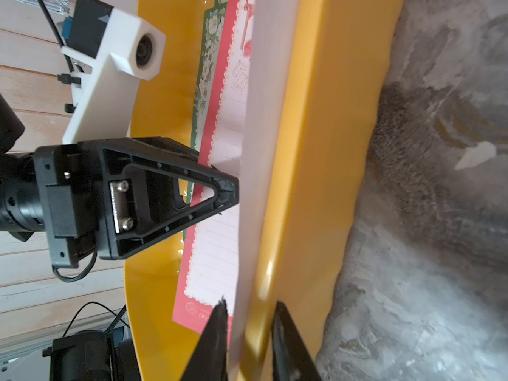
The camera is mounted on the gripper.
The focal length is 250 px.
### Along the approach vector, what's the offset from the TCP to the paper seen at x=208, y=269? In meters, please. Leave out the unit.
0.061

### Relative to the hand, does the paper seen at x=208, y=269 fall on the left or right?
left

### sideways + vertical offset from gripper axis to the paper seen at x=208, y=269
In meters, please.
left: 0.029 and down: 0.040

